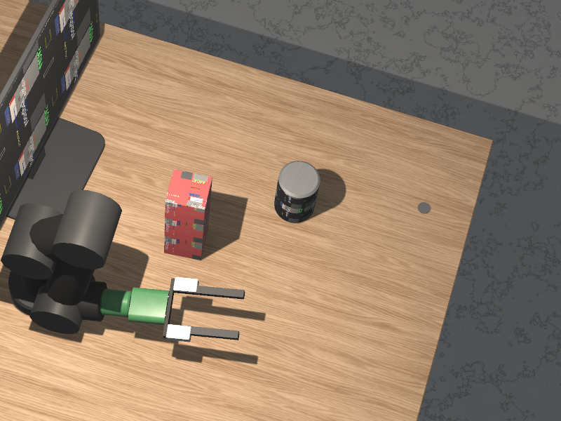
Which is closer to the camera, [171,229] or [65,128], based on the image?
[171,229]

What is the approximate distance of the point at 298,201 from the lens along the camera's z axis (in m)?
2.629

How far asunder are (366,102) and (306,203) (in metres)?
0.297

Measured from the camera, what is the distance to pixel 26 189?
2.691 meters

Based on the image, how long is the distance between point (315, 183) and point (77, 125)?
0.469 m

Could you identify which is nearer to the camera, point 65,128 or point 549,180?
point 65,128

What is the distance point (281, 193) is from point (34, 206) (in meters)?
0.454

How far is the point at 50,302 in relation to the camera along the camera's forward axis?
249.7cm

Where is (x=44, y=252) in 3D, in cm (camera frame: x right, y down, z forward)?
(-37.9, 6.7, 239.4)

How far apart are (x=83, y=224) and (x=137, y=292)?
25.4 cm

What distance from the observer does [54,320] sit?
251.7 centimetres

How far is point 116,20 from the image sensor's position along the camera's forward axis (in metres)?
3.940

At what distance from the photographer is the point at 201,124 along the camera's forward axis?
9.151 feet

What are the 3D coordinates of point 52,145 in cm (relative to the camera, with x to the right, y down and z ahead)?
(-41.9, -11.9, 273.4)

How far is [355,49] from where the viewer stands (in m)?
3.959

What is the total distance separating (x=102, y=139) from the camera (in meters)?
2.747

